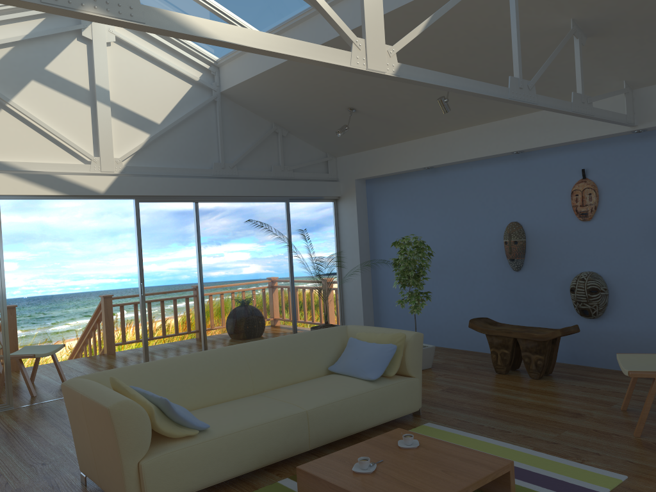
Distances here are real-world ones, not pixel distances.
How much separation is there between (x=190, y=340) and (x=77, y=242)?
21.8ft

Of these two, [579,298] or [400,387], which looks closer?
[400,387]

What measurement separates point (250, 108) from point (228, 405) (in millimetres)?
4336

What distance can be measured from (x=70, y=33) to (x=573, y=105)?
4.85 m

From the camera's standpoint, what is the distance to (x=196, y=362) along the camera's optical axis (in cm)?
394

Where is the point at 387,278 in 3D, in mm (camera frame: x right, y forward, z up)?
(805, 7633, -435)

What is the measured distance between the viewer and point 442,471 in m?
2.84

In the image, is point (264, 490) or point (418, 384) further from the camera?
point (418, 384)

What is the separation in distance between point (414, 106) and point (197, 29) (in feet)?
13.6

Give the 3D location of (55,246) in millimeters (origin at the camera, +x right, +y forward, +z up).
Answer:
(-5607, 11685, -20)

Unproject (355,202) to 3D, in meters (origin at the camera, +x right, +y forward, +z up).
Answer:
(0.38, 7.74, 0.60)

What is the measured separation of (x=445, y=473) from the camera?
282 cm

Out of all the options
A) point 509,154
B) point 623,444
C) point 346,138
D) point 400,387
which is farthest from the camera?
point 346,138

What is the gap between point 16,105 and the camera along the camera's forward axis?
5.39 metres

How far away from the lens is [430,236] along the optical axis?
7042 mm

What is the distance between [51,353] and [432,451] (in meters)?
4.60

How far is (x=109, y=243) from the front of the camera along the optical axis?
480 inches

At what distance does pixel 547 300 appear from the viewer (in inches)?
232

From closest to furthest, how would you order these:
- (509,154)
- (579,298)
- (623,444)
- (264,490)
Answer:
(264,490) → (623,444) → (579,298) → (509,154)

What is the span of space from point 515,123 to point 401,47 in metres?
3.22

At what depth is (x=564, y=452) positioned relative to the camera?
3.51m

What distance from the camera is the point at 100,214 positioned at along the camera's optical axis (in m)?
12.1

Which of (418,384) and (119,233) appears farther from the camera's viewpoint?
(119,233)
